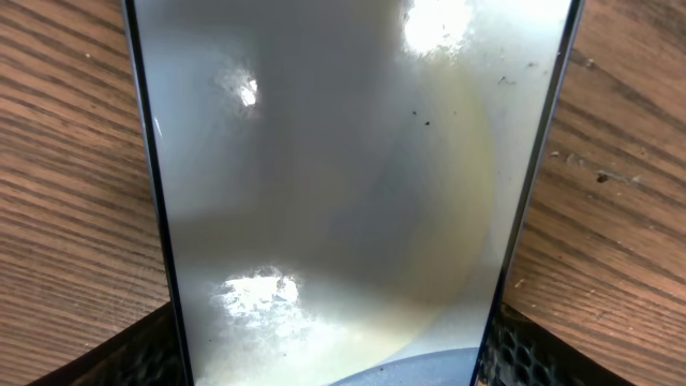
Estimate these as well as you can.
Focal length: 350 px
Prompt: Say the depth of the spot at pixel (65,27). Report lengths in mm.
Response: 68

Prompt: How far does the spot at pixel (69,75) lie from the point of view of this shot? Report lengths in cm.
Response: 7.1

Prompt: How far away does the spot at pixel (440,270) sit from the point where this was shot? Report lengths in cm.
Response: 7.4

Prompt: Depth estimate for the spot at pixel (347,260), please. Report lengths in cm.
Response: 7.2

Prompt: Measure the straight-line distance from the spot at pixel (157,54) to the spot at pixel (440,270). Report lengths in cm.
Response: 6.9

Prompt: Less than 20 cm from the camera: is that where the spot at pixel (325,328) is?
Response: Yes

